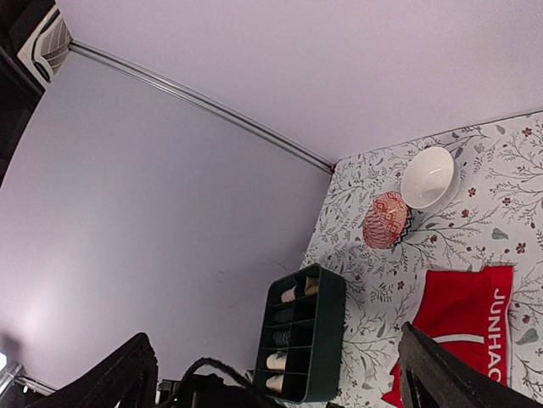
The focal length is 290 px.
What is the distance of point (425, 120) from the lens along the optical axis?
0.525 metres

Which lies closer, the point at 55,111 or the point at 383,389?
the point at 383,389

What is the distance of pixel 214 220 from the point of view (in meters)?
0.827

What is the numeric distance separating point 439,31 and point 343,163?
22.14 inches

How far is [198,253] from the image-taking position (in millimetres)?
806

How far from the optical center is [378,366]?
1.444 ft

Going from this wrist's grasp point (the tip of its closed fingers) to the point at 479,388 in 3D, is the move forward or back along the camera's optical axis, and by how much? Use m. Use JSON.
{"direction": "back", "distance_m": 0.044}

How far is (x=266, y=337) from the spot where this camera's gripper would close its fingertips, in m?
0.678

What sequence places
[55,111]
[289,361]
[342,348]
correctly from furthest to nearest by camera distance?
[55,111]
[289,361]
[342,348]

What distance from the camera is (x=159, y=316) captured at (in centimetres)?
75.0

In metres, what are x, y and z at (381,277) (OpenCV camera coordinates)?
(0.218, 0.151, 0.541)

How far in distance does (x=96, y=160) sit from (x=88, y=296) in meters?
0.383

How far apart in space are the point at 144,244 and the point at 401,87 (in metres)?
0.735

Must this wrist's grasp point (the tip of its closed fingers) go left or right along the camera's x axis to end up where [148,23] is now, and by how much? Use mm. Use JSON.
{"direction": "left", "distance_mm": 283}

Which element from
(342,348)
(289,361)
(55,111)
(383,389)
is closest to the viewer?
(383,389)

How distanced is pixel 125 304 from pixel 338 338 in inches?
22.88

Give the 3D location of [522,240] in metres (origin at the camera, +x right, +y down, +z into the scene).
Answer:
(0.351, 0.055, 0.300)

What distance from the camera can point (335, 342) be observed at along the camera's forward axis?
0.544 m

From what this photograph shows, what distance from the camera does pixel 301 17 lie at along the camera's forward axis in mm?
408

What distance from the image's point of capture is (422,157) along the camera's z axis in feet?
1.580

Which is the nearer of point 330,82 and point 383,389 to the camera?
point 383,389

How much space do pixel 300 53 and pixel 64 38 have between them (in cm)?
271.1

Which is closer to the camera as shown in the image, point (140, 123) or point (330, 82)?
point (330, 82)

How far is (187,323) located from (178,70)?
720 millimetres

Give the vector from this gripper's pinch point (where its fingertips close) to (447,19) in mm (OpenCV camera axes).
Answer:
(237, -301, 197)

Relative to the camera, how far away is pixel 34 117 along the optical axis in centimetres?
62.6

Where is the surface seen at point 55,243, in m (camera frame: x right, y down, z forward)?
(-0.606, 0.115, 0.645)
